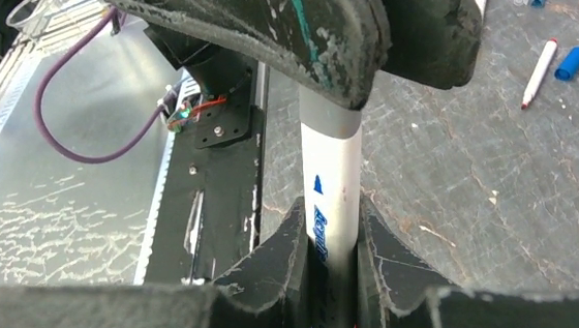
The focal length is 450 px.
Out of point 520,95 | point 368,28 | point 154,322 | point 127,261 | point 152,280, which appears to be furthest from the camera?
point 127,261

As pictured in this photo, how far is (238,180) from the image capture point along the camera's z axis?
0.472 meters

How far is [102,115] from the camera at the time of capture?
660 millimetres

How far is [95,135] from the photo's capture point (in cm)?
63.8

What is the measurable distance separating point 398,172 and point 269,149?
0.492ft

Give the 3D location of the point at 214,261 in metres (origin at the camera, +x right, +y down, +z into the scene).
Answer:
(-0.068, 0.090, 0.426)

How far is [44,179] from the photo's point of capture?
0.622 metres

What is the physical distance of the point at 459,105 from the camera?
410 mm

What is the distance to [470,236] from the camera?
13.16 inches

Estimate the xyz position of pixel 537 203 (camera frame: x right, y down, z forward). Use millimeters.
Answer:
(191, 31, 325)

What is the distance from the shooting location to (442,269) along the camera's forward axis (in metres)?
0.330

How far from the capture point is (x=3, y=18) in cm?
131.4

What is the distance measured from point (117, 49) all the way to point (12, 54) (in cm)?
31.5

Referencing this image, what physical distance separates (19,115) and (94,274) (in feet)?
1.362

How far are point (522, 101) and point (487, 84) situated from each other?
0.040 m

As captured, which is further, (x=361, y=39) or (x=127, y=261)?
(x=127, y=261)

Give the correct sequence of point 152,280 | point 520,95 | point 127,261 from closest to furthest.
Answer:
point 520,95, point 152,280, point 127,261

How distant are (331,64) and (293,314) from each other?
0.130ft

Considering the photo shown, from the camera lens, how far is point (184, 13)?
0.097 m

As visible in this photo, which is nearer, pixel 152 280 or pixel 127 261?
pixel 152 280

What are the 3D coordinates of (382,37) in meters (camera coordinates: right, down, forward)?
(0.014, -0.019, 0.066)

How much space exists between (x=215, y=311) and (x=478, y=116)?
0.401 meters

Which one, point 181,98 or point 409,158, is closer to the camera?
point 409,158
